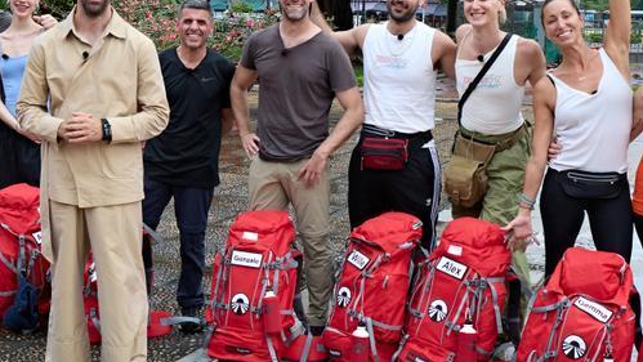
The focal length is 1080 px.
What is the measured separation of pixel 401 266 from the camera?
16.0 ft

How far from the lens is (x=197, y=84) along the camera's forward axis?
5.47 m

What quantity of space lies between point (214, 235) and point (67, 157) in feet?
11.1

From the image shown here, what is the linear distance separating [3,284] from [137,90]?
1521mm

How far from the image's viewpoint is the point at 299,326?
18.1 ft

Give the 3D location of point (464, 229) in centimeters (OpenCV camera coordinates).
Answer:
(64, 22, 482)

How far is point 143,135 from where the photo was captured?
4.49 meters

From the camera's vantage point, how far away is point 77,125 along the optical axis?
14.2 feet

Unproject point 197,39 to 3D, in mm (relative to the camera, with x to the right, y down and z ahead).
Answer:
(-623, -714, 5401)

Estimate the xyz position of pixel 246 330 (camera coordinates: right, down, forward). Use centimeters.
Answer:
(-34, 69, 494)

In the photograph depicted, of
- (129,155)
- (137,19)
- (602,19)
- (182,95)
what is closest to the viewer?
(129,155)

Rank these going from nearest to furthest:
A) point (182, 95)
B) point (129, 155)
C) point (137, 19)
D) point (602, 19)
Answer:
point (129, 155) → point (182, 95) → point (137, 19) → point (602, 19)

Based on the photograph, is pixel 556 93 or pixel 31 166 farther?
pixel 31 166

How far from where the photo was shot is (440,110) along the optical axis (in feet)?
56.3

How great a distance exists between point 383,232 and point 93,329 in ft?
4.85

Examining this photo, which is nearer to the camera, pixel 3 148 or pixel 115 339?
pixel 115 339

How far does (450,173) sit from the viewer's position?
5.15 meters

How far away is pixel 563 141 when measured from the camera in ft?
15.6

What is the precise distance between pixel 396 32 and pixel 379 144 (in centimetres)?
55

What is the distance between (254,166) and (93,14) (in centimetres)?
125

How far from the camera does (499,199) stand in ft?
16.8

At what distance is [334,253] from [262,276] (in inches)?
87.9

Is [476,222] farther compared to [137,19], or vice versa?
[137,19]
